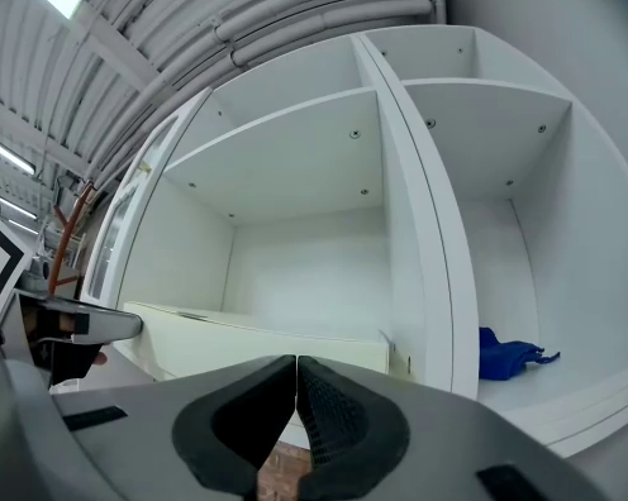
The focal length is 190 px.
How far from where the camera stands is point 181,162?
283 millimetres

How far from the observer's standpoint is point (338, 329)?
13.10 inches

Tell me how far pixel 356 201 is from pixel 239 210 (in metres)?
0.264

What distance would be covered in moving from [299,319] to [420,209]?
308 mm

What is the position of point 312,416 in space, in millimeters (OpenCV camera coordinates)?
(1, 90, 82)

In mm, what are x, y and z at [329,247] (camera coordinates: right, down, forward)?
(33, -7, 397)

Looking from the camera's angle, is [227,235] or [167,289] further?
[227,235]

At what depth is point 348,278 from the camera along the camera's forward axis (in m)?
0.361

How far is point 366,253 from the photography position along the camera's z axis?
1.208ft

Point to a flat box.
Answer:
(258, 338)

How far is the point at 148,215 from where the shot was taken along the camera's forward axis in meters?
0.274

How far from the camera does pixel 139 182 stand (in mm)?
296

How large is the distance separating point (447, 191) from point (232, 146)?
0.941 ft

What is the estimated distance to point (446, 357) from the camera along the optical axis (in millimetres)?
83

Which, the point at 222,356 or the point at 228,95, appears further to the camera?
the point at 228,95

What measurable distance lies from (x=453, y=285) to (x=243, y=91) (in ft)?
2.036

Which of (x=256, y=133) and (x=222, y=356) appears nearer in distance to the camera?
(x=222, y=356)

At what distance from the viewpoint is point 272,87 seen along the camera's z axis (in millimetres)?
420
